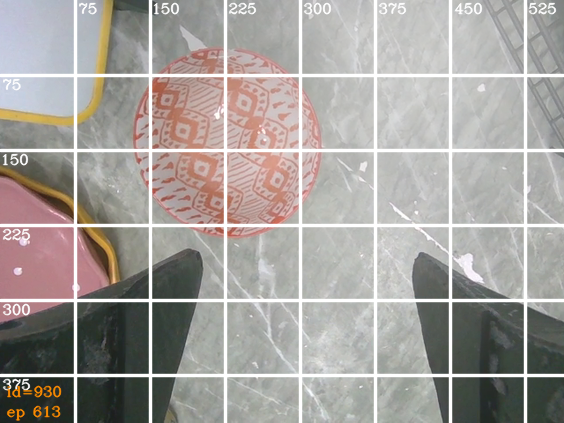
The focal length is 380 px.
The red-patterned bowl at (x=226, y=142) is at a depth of 0.282 m.
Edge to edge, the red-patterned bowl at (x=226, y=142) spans 0.118 m.
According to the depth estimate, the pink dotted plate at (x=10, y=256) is 0.292 m from the camera.
